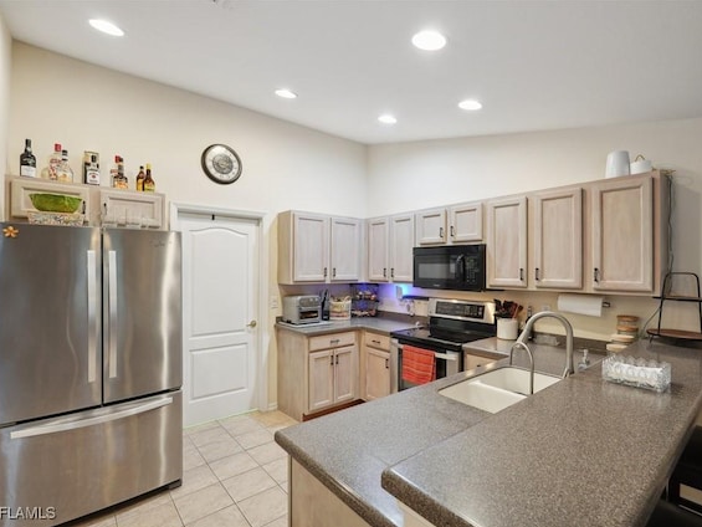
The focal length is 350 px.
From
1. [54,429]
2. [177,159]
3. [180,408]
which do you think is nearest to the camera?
[54,429]

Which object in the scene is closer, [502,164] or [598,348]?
[598,348]

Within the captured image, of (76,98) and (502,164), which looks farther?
(502,164)

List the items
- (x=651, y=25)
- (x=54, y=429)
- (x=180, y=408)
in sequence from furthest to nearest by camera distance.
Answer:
1. (x=180, y=408)
2. (x=54, y=429)
3. (x=651, y=25)

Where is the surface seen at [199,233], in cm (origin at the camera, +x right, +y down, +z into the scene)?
(-147, -30, 352)

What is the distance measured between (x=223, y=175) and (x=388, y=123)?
1.74m

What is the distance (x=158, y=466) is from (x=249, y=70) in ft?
9.66

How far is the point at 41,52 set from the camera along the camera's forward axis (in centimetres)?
271

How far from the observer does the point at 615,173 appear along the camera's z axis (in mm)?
2413

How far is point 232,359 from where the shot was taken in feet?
12.1

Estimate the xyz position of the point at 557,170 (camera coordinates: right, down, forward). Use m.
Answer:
(1.79, -0.80, 2.97)

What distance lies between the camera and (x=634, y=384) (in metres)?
1.41

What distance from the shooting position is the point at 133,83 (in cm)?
311

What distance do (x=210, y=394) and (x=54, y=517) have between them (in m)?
1.49

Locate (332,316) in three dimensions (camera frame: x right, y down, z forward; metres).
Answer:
(-0.21, 0.62, 4.18)

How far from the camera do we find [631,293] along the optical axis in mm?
2285

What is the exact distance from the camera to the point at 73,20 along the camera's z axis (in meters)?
2.32

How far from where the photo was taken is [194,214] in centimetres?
348

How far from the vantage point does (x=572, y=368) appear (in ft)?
5.52

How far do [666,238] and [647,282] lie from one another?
0.44 metres

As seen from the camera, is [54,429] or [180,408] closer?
[54,429]

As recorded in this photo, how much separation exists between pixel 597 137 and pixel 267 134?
3111 millimetres

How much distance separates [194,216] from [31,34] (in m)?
1.62
